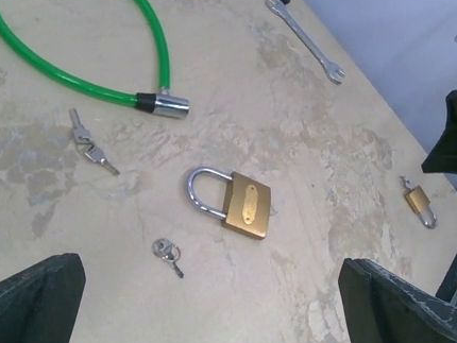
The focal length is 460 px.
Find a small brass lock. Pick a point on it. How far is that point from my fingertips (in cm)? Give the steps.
Where the fingertips would meet: at (210, 265), depth ~ 14.8 cm
Small brass lock: at (244, 215), depth ~ 50.1 cm
Forward = object depth - fingertip depth = 50.1 - 14.8 = 35.3 cm
Right of the fingertips ~ 2.0 cm
Down from the fingertips ~ 0.3 cm
Total distance = sqrt(forward**2 + right**2 + down**2) = sqrt(35.3**2 + 2.0**2 + 0.3**2) = 35.4 cm
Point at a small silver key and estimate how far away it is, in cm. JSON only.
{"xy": [166, 251], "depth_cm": 45.3}
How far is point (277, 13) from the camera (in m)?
0.706
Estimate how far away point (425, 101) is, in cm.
76.7
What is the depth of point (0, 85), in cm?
43.5
